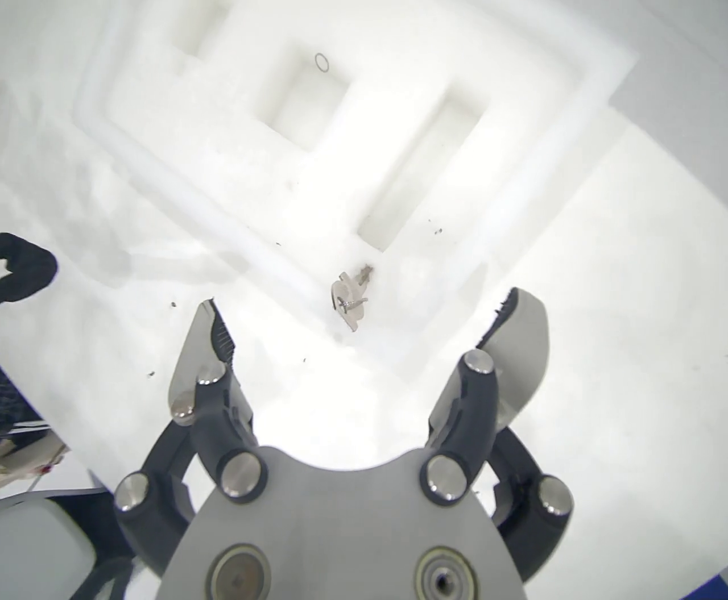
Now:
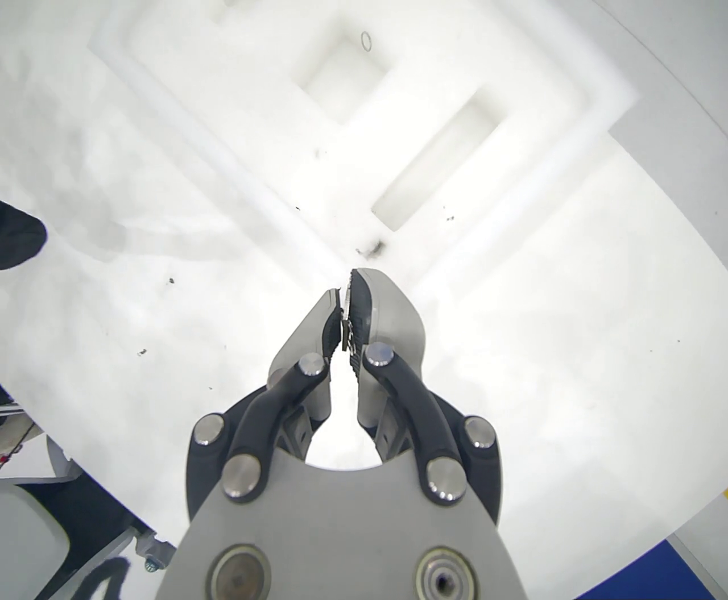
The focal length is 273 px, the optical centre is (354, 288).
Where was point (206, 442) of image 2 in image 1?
[127, 509]
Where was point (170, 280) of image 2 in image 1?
[172, 304]
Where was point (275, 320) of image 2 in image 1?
[273, 342]
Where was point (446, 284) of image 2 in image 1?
[444, 304]
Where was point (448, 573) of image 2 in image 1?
on the gripper
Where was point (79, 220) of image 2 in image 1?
[91, 249]
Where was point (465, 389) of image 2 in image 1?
hidden
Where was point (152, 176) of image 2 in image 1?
[152, 204]
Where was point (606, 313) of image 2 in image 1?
[641, 329]
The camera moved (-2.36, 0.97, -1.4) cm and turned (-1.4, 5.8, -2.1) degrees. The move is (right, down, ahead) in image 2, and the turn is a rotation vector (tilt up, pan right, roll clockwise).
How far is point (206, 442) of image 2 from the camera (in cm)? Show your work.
In image 1: (127, 509)
Lens distortion: too large to triangulate
Estimated depth: about 6.9 cm
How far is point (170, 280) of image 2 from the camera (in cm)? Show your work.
In image 1: (172, 304)
Lens distortion: small
Without the rotation = (172, 304) rotated by (1.4, -5.8, 2.1) degrees = (129, 291)
Shift in x = 129 - 170 = -41 px
Pixels from centre = 129 - 354 = -225 px
Depth = (focal length * move right - pixels from centre * move ahead) / shift = (273 * (-2.36) - (-225) * (-1.4)) / (-41) = (-644.28 - 315) / (-41) = -959.28 / (-41) = 23.4 cm
